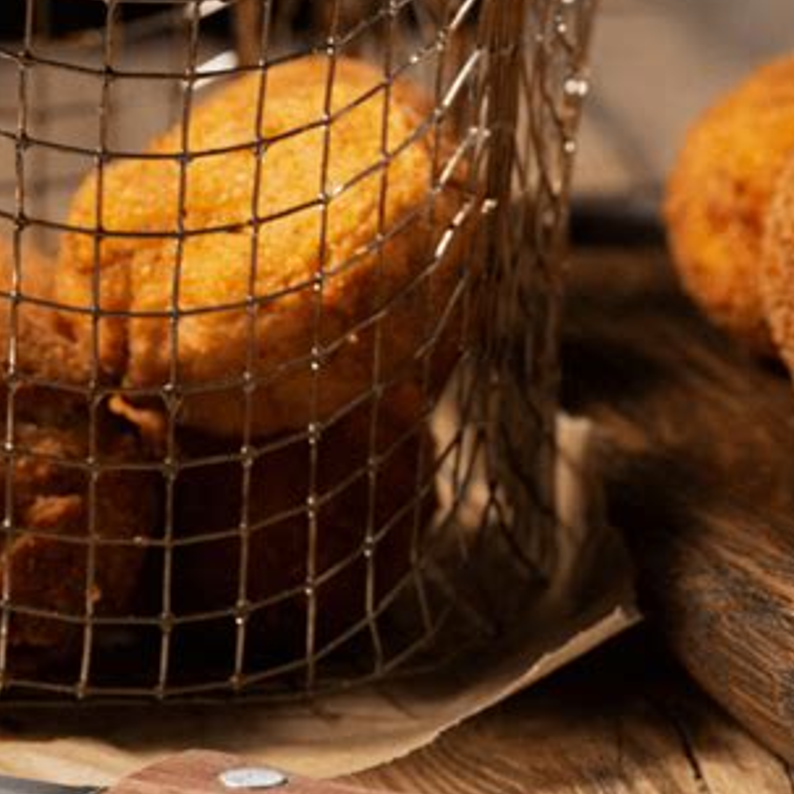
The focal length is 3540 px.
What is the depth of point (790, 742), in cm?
41.9
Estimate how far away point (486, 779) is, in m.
0.425
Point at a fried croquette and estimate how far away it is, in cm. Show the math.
Pixel: (284, 265)
Endpoints: (90, 344), (446, 150)
Size in the image = sqrt((446 - 90)^2 + (344 - 150)^2) = 405 px
True size ≈ 4.8 cm
Distance from the camera = focal length * true size / size in the image = 3540 * 4.8 / 405 = 42.0 cm
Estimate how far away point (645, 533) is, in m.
0.458
